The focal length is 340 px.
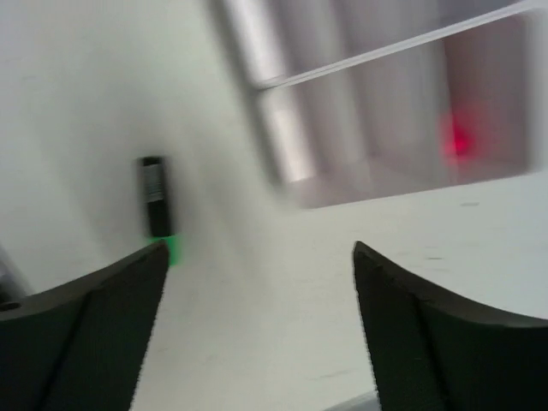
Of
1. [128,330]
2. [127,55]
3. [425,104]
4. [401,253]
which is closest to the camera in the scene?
[128,330]

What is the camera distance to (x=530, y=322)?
0.213ft

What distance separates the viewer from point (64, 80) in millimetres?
270

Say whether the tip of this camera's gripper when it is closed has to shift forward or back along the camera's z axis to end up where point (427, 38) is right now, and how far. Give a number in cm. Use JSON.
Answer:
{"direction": "forward", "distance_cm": 3.8}

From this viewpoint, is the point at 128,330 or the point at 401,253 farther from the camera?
the point at 401,253

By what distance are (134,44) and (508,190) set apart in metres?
0.390

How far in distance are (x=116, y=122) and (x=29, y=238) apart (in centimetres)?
14.1

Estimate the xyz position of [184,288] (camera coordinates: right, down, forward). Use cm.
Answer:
(-9.3, 8.1, 34.8)

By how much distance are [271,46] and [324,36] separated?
4.5 cm

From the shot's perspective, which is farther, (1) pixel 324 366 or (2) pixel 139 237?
(1) pixel 324 366

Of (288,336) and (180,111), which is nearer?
(180,111)

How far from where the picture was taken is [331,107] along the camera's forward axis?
29.8 centimetres

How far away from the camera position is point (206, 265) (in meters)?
0.341

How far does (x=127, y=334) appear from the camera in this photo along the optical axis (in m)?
0.108

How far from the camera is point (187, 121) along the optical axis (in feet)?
0.957

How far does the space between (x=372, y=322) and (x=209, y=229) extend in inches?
9.13

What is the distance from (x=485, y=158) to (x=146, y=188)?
0.276 meters

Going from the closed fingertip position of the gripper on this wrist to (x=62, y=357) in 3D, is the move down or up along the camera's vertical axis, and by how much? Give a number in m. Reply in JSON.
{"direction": "down", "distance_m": 0.017}

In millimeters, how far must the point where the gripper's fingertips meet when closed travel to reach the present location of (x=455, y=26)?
162

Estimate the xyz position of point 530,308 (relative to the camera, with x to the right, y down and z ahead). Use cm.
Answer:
(32.2, 12.3, 41.7)

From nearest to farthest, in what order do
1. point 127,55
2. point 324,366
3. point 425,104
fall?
point 127,55 < point 425,104 < point 324,366

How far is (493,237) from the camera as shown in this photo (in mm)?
373

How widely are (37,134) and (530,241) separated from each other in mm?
515

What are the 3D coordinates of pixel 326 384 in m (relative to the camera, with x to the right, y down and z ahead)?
(0.066, 0.219, 0.419)

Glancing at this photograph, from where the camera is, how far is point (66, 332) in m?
0.076

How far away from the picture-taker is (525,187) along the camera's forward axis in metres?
0.355

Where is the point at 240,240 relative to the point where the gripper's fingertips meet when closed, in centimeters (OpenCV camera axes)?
(-2.8, 1.3, 18.7)
